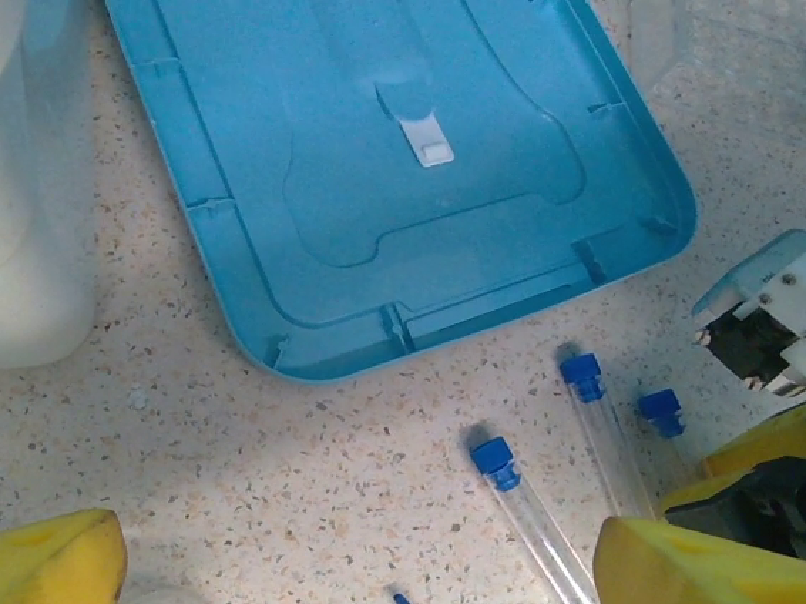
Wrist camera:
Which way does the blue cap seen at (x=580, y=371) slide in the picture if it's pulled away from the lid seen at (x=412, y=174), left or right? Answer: Right.
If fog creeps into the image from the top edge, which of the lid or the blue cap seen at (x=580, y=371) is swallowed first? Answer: The lid.
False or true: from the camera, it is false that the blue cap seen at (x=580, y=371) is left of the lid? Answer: True.
